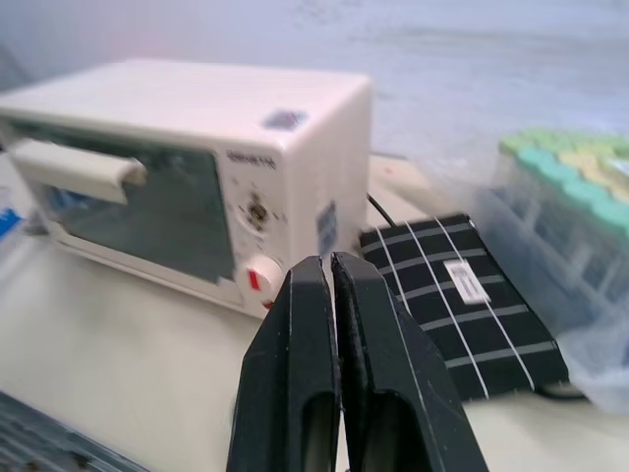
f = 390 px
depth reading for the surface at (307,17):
57.6 centimeters
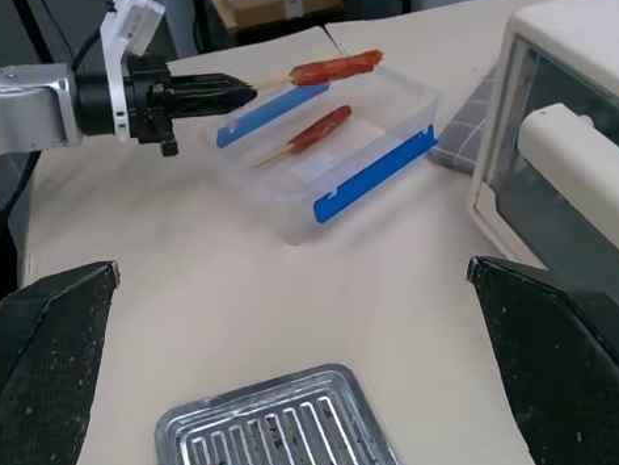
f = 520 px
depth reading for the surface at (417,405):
34.5 centimeters
